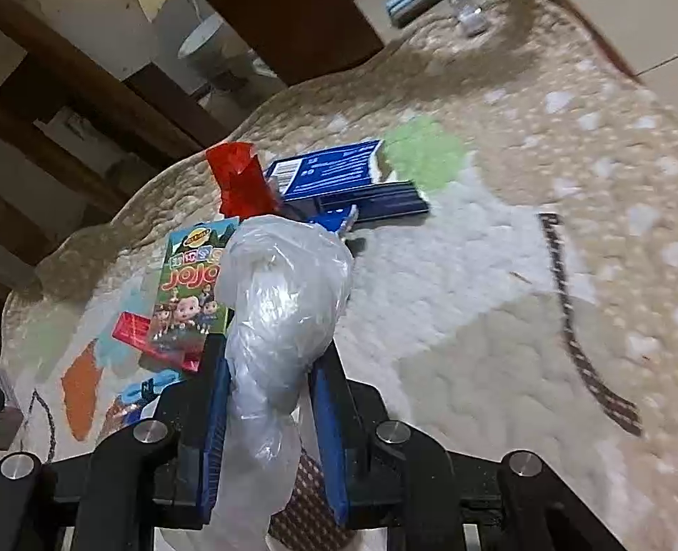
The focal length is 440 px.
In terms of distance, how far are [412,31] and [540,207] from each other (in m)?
0.195

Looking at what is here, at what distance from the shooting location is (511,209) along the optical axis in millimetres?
227

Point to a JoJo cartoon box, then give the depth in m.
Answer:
(194, 294), 0.251 m

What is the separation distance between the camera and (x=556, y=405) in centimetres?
17.0

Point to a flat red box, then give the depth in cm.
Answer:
[133, 330], 29.5 cm

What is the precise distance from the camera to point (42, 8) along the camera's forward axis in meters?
0.259

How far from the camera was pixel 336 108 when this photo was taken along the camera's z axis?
34.8 cm

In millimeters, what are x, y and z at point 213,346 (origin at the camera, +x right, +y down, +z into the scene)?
(-31, 18, 107)

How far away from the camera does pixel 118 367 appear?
35.7 centimetres

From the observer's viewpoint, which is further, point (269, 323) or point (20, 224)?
point (20, 224)

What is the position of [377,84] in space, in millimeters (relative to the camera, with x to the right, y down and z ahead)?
(35, -151, 329)

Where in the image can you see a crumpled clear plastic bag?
[283, 305]

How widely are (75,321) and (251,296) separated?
483 mm

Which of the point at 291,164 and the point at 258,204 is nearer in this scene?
the point at 258,204

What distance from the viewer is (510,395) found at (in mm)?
185

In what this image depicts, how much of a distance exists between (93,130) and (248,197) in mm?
1277

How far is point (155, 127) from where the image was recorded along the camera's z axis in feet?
1.215

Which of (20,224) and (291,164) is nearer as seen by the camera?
(291,164)

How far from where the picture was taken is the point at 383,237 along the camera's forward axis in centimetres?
26.8

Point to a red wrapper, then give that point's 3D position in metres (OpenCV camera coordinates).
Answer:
(238, 187), at (-0.064, -0.057, 0.275)

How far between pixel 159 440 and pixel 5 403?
189 millimetres
